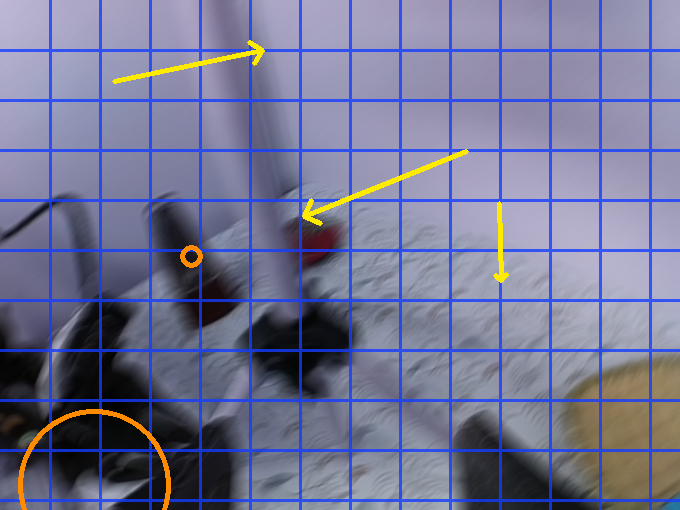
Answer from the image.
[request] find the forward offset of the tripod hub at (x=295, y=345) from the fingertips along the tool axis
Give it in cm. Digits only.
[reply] 7.8
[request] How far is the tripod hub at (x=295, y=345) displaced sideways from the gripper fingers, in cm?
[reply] 2.5 to the left
